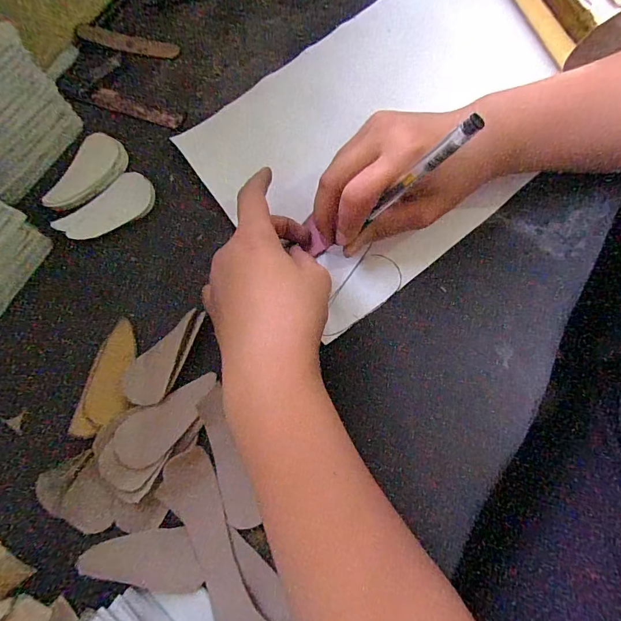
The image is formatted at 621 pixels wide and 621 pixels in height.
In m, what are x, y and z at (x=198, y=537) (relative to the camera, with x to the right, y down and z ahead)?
(-0.066, 0.135, 0.242)

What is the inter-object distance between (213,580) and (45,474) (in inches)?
4.84

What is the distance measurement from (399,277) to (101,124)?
0.881 feet

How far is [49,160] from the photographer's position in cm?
32.0

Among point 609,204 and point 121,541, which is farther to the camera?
point 609,204

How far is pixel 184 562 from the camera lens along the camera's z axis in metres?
0.236

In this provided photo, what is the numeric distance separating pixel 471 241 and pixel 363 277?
8.3cm

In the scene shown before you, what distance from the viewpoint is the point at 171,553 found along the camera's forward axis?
23.7cm

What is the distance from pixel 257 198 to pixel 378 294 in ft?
0.339

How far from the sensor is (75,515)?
0.814 feet

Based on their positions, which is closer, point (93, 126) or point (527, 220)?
point (527, 220)

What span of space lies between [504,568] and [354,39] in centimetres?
40.2

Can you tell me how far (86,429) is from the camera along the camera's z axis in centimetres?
25.7

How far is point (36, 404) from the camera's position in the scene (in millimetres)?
272

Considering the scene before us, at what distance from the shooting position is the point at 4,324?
0.966 feet

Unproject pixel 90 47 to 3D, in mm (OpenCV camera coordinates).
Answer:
(-189, -226, 350)

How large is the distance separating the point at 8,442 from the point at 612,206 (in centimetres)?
43.3

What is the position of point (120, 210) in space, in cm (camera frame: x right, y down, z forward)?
(-14.1, -7.4, 30.3)

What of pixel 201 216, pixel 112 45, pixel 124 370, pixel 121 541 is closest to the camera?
pixel 121 541

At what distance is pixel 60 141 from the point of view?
12.64 inches

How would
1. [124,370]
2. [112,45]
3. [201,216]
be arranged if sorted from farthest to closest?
[112,45], [201,216], [124,370]

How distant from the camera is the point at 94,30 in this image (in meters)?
0.353
